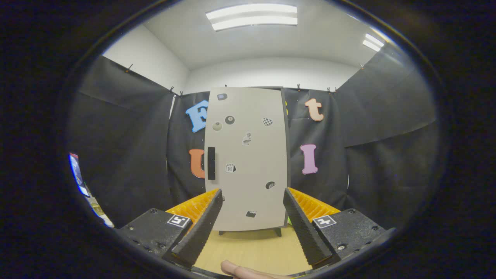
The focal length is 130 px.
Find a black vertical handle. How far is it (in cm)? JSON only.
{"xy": [211, 163], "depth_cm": 48.3}
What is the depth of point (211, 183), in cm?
48.1
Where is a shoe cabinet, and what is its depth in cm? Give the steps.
Position in the image: (248, 159)
Opposite edges: (203, 158), (287, 159)
Size in pixels = √((287 − 203)² + (159 − 158)²) = 84 px
True size ≈ 35.7 cm
Depth = focal length × true size ÷ size in pixels = 130 × 35.7 ÷ 84 = 55.2 cm
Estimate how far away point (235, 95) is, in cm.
56.1
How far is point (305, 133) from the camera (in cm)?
113.8
